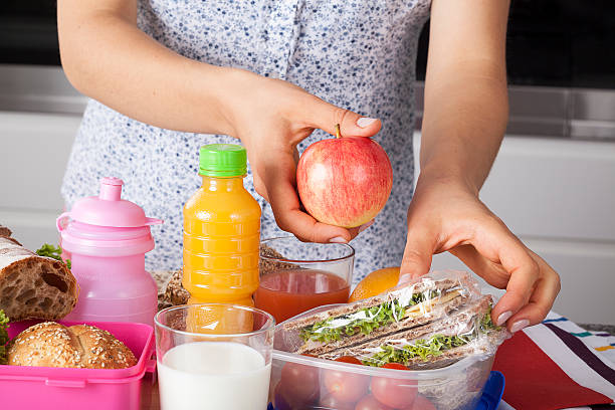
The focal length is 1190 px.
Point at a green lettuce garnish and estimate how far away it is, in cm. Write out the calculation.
Pixel: (362, 320)
Opposite edges: (301, 338), (439, 294)
Apparent size = √((439 − 301)² + (338 − 294)²) = 145 px
Physical size ≈ 10.7 cm
Depth = focal length × physical size ÷ apparent size = 1190 × 10.7 ÷ 145 = 87.8 cm
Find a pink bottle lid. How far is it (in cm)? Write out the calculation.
Pixel: (107, 224)
Opposite edges: (56, 223), (162, 222)
Apparent size = √((162 − 56)² + (223 − 222)²) = 106 px
Physical size ≈ 8.5 cm
Depth = focal length × physical size ÷ apparent size = 1190 × 8.5 ÷ 106 = 95.4 cm
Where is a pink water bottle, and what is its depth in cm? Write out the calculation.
Pixel: (110, 256)
Opposite edges: (100, 180), (121, 321)
Apparent size = √((121 − 100)² + (321 − 180)²) = 143 px
Physical size ≈ 11.4 cm
Depth = focal length × physical size ÷ apparent size = 1190 × 11.4 ÷ 143 = 94.9 cm
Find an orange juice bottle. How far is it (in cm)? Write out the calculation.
Pixel: (222, 230)
Opposite edges: (220, 302), (222, 144)
Apparent size = √((222 − 220)² + (302 − 144)²) = 158 px
Physical size ≈ 12.3 cm
Depth = focal length × physical size ÷ apparent size = 1190 × 12.3 ÷ 158 = 92.6 cm
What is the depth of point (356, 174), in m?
0.983
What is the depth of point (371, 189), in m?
0.998
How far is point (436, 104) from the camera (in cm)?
122.0
